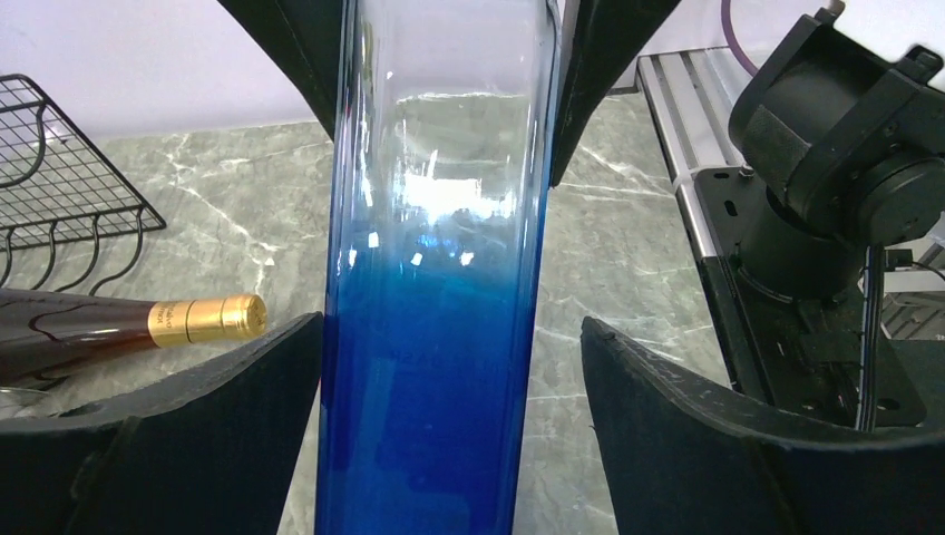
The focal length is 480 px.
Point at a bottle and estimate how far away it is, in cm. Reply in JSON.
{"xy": [447, 95], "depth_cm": 12.5}
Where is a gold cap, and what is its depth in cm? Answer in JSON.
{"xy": [205, 320], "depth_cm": 29.4}
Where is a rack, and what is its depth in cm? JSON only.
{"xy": [70, 201], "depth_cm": 47.6}
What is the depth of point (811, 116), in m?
0.205
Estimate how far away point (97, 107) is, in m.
0.579
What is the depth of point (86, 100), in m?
0.573
